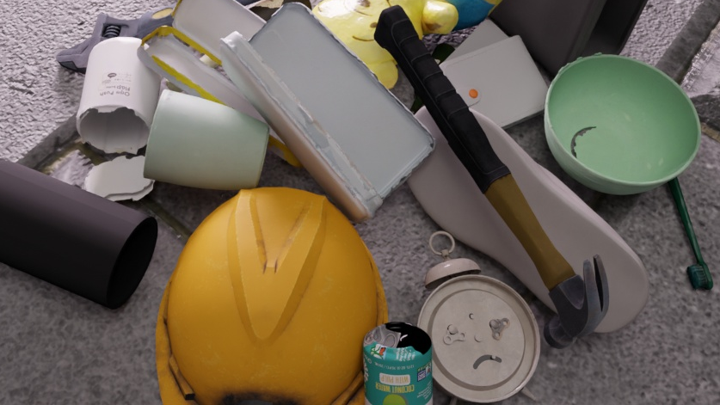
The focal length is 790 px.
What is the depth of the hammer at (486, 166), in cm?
68.9
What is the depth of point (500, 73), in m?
0.816
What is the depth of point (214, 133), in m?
0.704
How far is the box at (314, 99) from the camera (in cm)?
73.6
